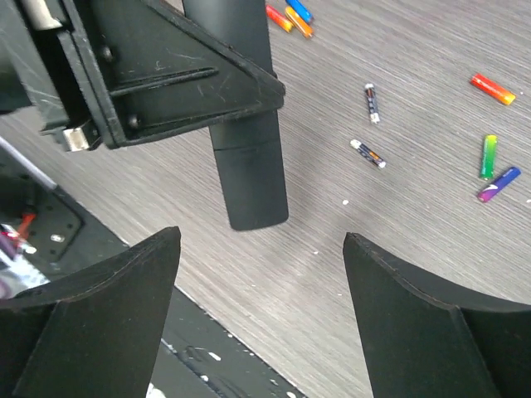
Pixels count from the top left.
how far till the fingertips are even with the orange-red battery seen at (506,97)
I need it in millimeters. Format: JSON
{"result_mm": 195}
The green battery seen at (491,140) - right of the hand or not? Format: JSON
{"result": true}
